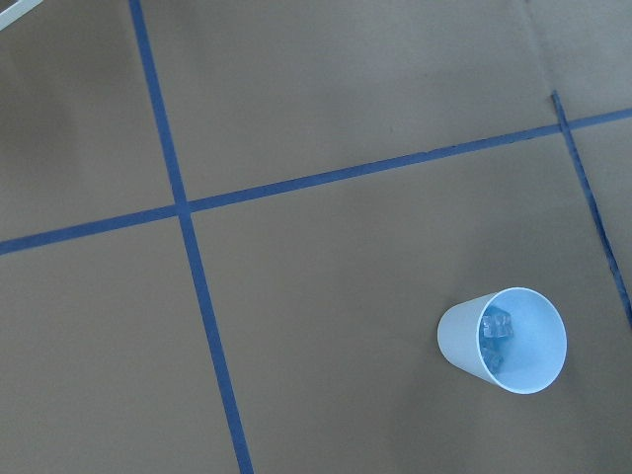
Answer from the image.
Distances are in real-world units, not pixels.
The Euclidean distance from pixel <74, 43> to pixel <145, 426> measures 12.6 inches.
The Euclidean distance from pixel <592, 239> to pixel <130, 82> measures 18.4 inches.
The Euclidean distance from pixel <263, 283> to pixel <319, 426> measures 4.9 inches.
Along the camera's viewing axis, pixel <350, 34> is 17.6 inches out.
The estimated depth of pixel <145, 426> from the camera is 13.8 inches.
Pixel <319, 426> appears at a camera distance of 14.9 inches.
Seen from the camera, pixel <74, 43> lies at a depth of 15.2 inches.
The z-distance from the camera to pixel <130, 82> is 15.4 inches.
